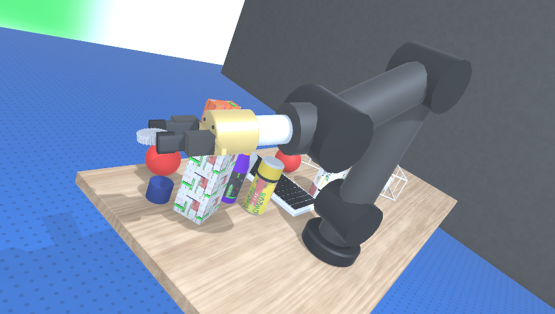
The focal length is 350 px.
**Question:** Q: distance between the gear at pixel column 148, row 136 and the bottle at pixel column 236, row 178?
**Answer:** I get 38.0 centimeters.

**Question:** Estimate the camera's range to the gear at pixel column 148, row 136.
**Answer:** 40.5 centimeters.

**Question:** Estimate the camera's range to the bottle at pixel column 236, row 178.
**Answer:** Depth: 77.4 centimeters.

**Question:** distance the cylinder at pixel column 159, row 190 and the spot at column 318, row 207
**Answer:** About 33.7 centimeters apart.

